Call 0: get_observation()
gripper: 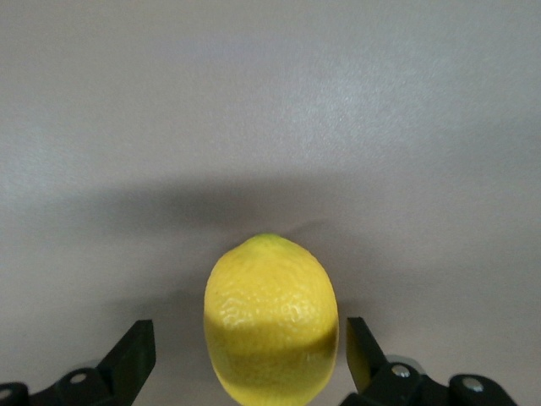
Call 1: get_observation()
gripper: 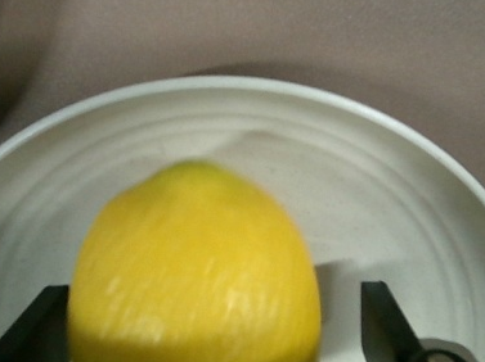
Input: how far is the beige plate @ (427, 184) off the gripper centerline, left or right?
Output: 6.9 centimeters right
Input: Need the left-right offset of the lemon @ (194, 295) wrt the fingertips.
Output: 0.4 centimeters left
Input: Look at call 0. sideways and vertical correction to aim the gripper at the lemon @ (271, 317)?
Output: 1.0 centimeters right, then 1.7 centimeters up
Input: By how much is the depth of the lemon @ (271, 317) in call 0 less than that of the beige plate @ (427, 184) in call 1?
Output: 3.1 centimeters
